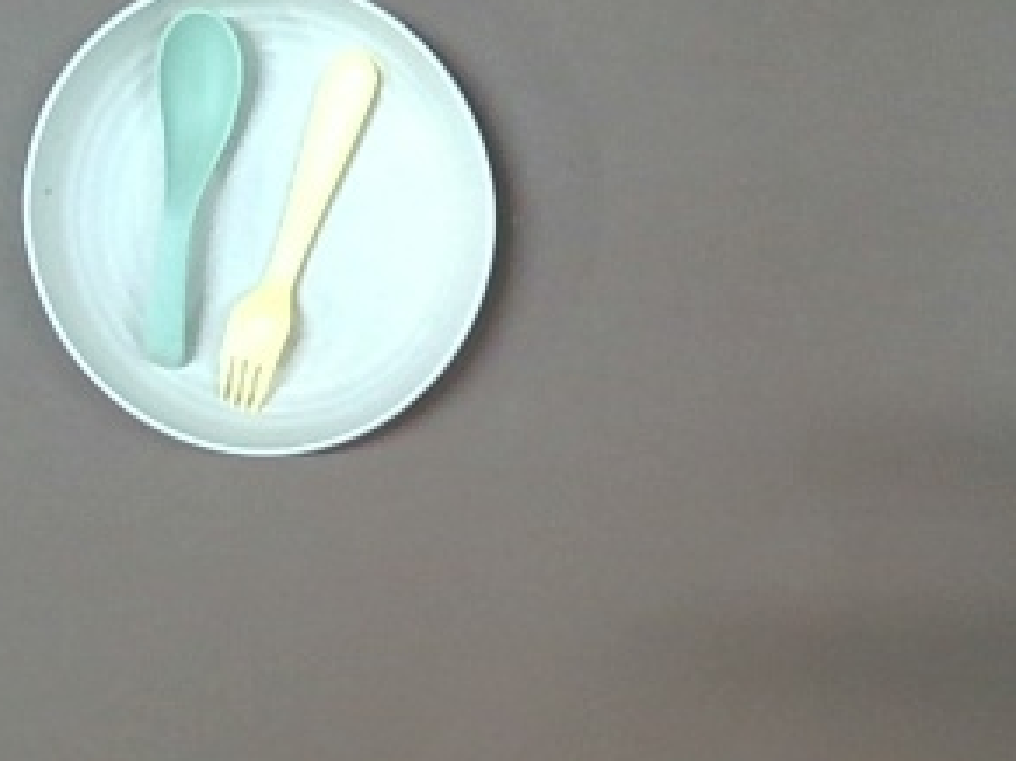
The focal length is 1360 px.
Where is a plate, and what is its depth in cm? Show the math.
Position in the image: (392, 291)
Edges: (26, 214), (494, 214)
Apparent span = 494 - 26 = 468 px
Physical span ≈ 20.0 cm
Distance from the camera = focal length * physical span / apparent span = 1360 * 20.0 / 468 = 58.1 cm
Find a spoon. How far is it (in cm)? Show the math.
Position in the image: (200, 57)
Edges: (185, 358), (203, 13)
Apparent span = sqrt((203 - 185)^2 + (358 - 13)^2) = 345 px
Physical span ≈ 14.5 cm
Distance from the camera = focal length * physical span / apparent span = 1360 * 14.5 / 345 = 57.2 cm
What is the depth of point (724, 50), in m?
0.57
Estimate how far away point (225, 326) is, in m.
0.59
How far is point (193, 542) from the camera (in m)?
0.61
